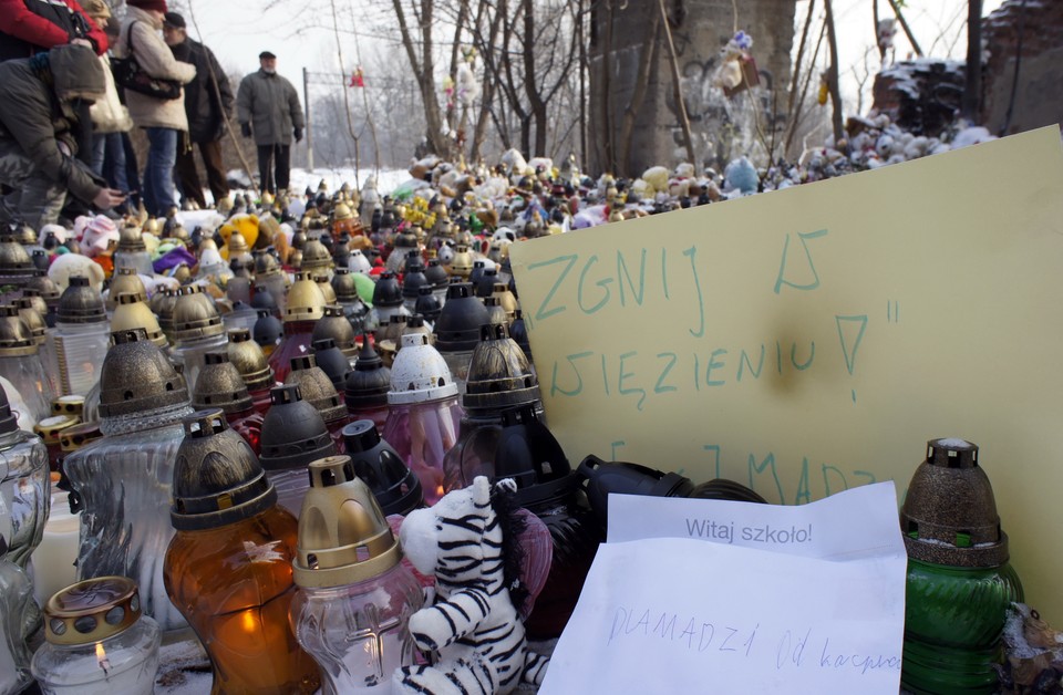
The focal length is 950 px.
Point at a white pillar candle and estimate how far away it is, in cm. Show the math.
Position in the image: (55, 551)
Edges: (43, 604), (65, 493)
Apparent size = √((65 - 43)² + (604 - 493)²) = 113 px
True size ≈ 9.9 cm
Depth = focal length × true size / apparent size = 950 × 9.9 / 113 = 83.2 cm
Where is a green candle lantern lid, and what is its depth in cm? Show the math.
Position in the image: (952, 509)
Edges: (937, 439), (966, 567)
Apparent size = √((966 - 937)² + (567 - 439)²) = 131 px
True size ≈ 9.1 cm
Depth = focal length × true size / apparent size = 950 × 9.1 / 131 = 66.0 cm
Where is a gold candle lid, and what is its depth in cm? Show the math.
Position in the image: (341, 529)
Edges: (333, 456), (347, 583)
Apparent size = √((347 - 333)² + (583 - 456)²) = 128 px
True size ≈ 9.0 cm
Depth = focal length × true size / apparent size = 950 × 9.0 / 128 = 66.8 cm
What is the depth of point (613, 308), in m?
0.84
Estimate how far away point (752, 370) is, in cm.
78.4
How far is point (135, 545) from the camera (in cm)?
79.2
